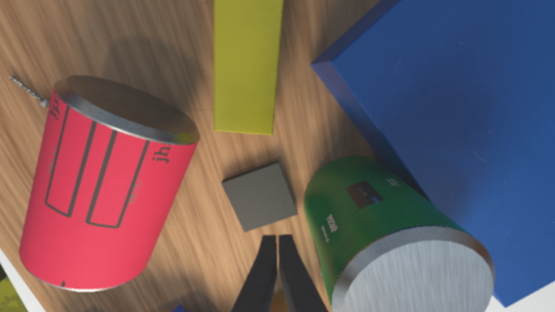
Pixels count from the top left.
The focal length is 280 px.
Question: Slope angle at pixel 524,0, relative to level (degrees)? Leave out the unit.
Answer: 0

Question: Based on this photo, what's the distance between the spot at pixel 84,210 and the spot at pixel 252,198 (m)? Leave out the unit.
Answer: 0.11

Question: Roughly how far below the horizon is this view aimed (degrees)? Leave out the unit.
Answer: 74

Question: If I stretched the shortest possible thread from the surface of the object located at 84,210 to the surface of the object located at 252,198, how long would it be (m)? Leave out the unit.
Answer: 0.03

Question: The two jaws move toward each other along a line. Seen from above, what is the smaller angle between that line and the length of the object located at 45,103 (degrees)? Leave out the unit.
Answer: 46

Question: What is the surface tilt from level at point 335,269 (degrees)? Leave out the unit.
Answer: 90

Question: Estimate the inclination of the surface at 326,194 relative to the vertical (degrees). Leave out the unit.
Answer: 0

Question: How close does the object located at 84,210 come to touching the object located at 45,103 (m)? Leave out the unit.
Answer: 0.03

